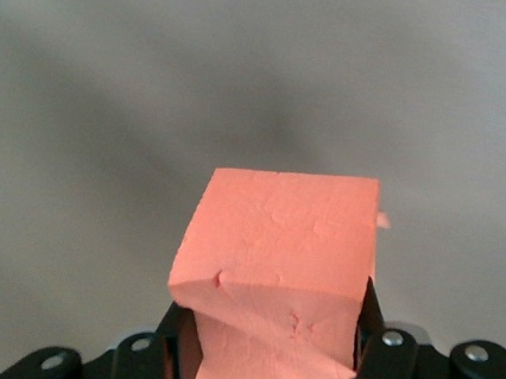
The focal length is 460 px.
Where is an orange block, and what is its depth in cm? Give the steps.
Pixel: (273, 266)
Endpoints: (168, 285), (363, 298)
Size in pixels = √((363 - 168)² + (298 - 285)²) = 195 px
True size ≈ 5.3 cm
Distance from the camera = focal length · true size / size in pixels = 460 · 5.3 / 195 = 12.5 cm
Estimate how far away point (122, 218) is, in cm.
38.5
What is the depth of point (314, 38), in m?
0.308
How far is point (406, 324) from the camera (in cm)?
32.6
